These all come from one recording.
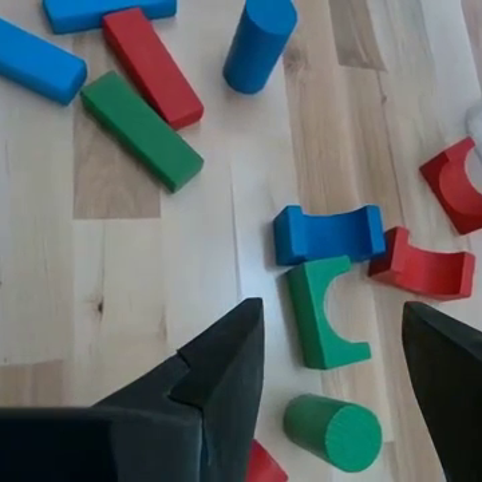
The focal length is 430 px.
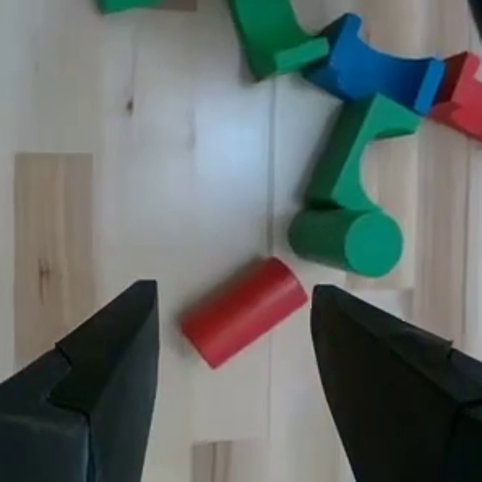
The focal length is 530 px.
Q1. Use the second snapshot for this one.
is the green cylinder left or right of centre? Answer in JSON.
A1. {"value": "right"}

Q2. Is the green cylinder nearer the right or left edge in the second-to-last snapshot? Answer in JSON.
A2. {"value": "right"}

